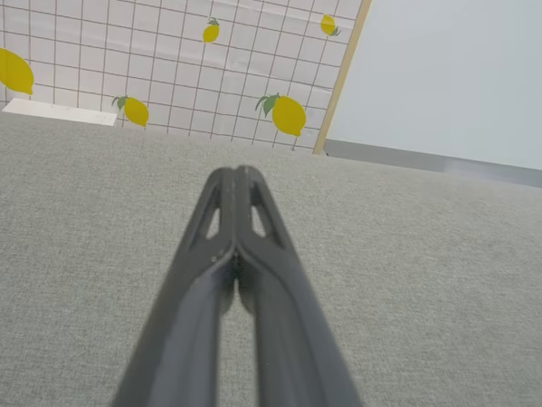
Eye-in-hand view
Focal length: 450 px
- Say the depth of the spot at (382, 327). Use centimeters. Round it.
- About 29cm
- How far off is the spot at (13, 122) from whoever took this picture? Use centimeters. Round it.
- About 38cm
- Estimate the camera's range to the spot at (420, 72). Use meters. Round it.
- About 1.12m
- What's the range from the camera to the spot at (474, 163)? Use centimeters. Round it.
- About 133cm
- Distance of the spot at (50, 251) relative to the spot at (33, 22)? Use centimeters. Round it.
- About 71cm
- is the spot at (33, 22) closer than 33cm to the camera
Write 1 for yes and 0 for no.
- 0
